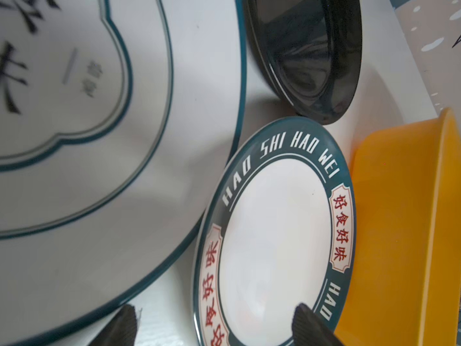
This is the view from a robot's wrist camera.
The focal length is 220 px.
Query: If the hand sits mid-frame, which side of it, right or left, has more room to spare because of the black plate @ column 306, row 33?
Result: left
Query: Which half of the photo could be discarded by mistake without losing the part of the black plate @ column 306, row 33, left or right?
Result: left
